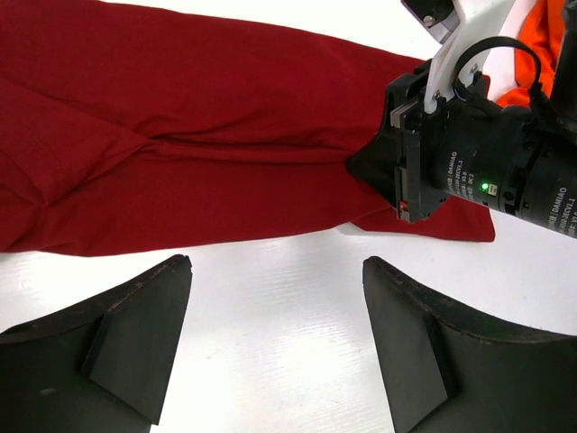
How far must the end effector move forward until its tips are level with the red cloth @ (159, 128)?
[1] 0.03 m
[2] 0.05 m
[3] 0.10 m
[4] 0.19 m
4
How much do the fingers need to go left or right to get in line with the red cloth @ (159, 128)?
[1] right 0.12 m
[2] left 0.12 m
2
